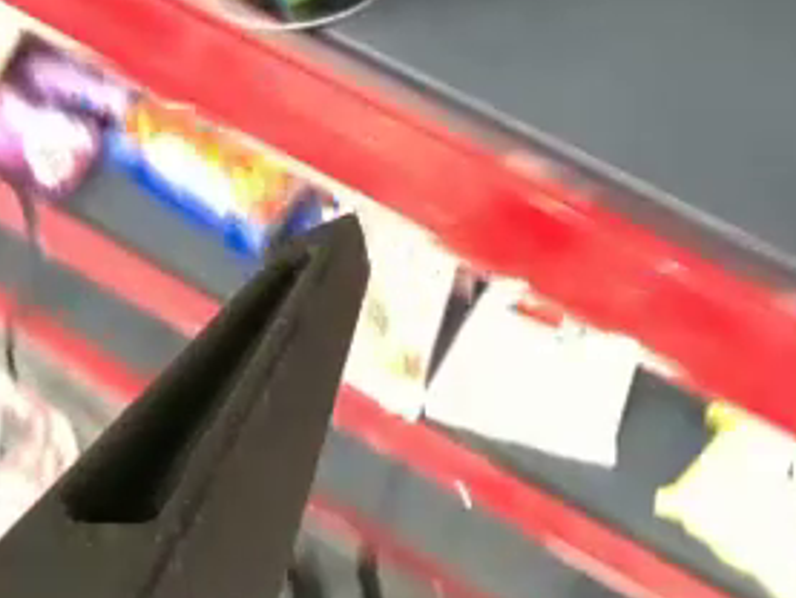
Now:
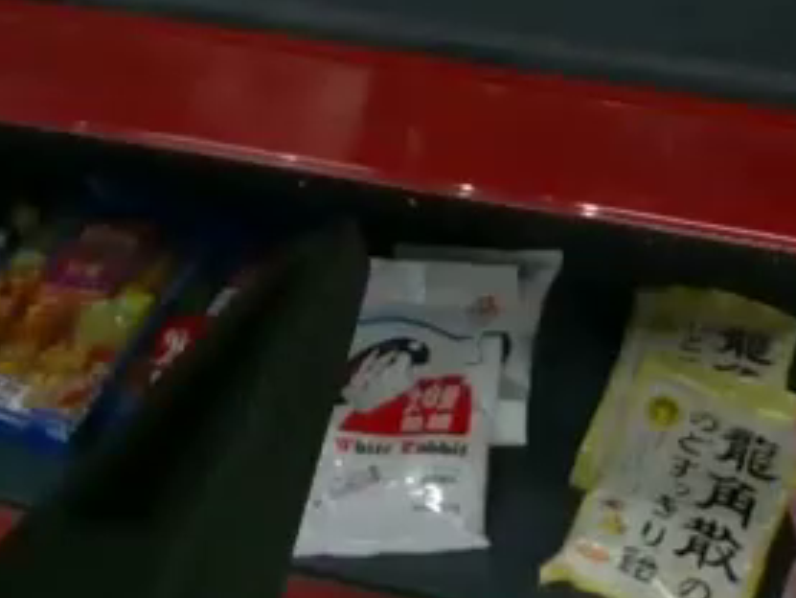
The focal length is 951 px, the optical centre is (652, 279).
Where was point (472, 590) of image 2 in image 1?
[593, 494]
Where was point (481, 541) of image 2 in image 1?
[610, 460]
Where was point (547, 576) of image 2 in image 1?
[661, 508]
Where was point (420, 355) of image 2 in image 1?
hidden
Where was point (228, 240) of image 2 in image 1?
hidden
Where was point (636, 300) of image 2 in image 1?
out of view
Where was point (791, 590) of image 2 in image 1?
out of view
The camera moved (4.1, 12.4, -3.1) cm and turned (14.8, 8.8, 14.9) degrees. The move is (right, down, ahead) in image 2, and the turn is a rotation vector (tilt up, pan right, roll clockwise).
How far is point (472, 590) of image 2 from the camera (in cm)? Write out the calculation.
Match in image 1: (593, 494)
Lens distortion: small
With the camera's turn undone = (593, 494) rotated by (-14.8, -8.8, -14.9) degrees = (530, 809)
Parallax in y = 809 - 590 = 219 px
Pixels from centre = 809 - 279 = 530 px
Depth = (focal length × move down - pixels from centre × move ahead) / parallax = (951 × 12.4 - 530 × (-3.1)) / 219 = (11792.4 - (-1643)) / 219 = 13435.4 / 219 = 61.3 cm
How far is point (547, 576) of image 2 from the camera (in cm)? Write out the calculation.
Match in image 1: (661, 508)
Lens distortion: small
With the camera's turn undone = (661, 508) rotated by (-14.8, -8.8, -14.9) degrees = (608, 800)
Parallax in y = 800 - 576 = 224 px
Pixels from centre = 800 - 279 = 521 px
Depth = (focal length × move down - pixels from centre × move ahead) / parallax = (951 × 12.4 - 521 × (-3.1)) / 224 = (11792.4 - (-1615.1)) / 224 = 13407.5 / 224 = 59.9 cm
